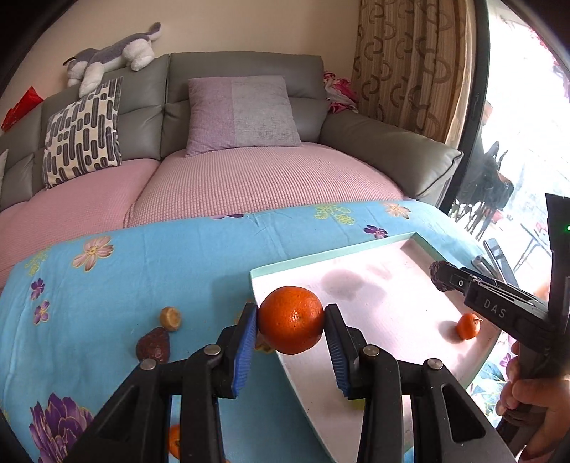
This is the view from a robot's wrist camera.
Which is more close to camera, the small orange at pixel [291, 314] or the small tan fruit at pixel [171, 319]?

The small orange.

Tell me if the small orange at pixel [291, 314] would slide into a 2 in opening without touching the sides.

Yes.

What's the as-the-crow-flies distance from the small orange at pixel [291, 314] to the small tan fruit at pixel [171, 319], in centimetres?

About 15.1 cm.

